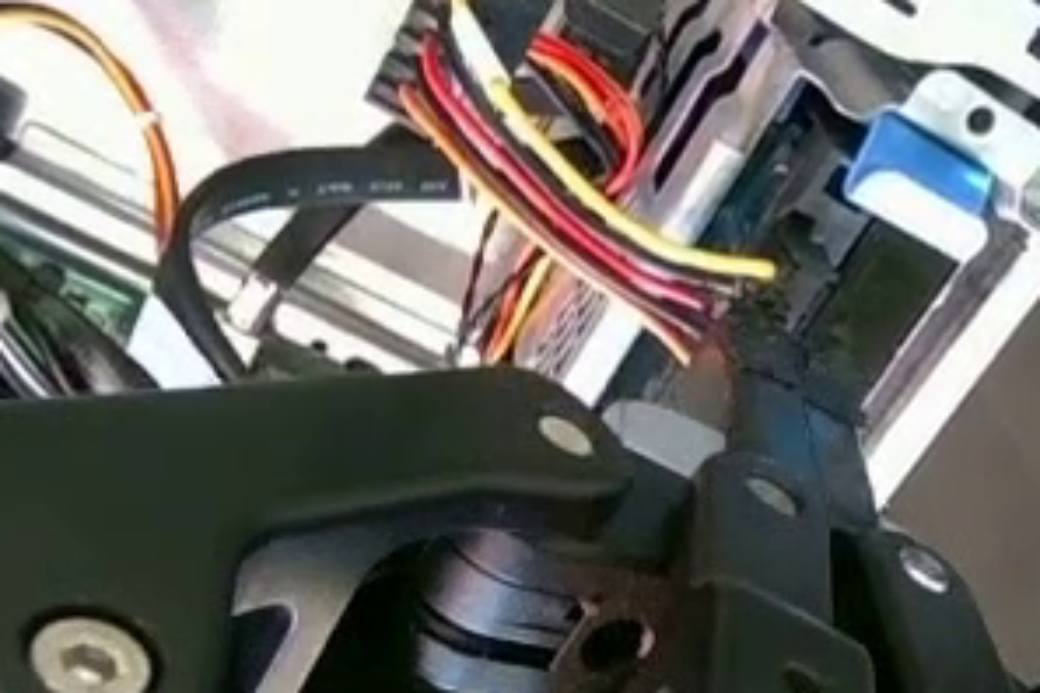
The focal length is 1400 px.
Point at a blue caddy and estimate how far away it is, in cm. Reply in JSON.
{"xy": [926, 173], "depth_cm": 15.9}
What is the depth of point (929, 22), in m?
0.141
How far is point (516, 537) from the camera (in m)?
0.111
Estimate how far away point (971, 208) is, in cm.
15.7
